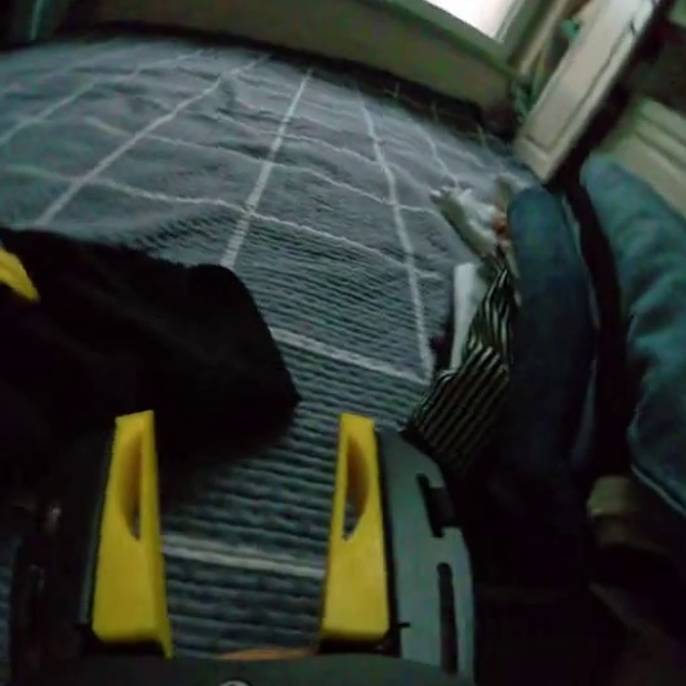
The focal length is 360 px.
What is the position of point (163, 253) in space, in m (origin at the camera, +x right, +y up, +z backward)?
(-0.182, 0.101, -0.347)

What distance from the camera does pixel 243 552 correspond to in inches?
7.59

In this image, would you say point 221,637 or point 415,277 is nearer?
point 221,637

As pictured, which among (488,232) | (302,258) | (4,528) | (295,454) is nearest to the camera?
(4,528)

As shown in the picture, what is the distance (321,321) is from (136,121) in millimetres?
556

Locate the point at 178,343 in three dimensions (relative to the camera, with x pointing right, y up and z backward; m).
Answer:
(-0.116, 0.003, -0.242)

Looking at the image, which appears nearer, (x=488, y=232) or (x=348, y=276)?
(x=348, y=276)

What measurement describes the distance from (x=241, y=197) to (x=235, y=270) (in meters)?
0.161

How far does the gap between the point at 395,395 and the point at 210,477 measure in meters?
0.189

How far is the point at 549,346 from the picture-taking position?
0.680ft

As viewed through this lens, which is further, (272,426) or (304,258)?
(304,258)

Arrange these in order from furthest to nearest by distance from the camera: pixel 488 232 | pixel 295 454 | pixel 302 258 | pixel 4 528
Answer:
pixel 488 232 > pixel 302 258 > pixel 295 454 > pixel 4 528

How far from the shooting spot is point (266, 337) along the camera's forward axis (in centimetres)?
29.5

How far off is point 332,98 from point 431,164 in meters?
0.471

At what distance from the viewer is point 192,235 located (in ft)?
1.259

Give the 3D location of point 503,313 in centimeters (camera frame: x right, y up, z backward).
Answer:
(14.8, 3.1, -32.7)

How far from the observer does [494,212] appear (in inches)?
30.27

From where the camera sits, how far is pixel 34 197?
327mm

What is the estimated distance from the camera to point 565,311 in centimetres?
21.9

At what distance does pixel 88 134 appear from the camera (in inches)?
18.31

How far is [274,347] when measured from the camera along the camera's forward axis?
293mm

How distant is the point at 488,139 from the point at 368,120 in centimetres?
96.7

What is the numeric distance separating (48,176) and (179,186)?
0.185 m
